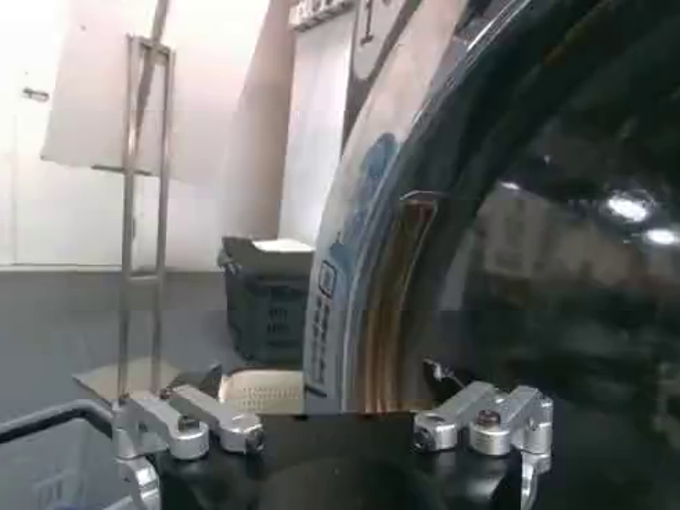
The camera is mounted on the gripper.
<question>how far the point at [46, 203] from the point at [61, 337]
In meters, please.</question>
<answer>Roughly 1.39 metres.</answer>
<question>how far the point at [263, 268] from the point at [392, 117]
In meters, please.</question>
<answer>Roughly 1.39 metres.</answer>
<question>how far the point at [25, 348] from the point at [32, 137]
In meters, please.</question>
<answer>Roughly 1.66 metres.</answer>
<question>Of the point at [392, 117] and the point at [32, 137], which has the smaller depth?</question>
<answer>The point at [392, 117].</answer>
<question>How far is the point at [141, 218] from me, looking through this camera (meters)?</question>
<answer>Roughly 2.82 metres.</answer>
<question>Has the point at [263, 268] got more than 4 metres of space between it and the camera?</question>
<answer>Nope.</answer>
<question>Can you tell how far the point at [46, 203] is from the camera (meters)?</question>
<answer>Roughly 2.74 metres.</answer>
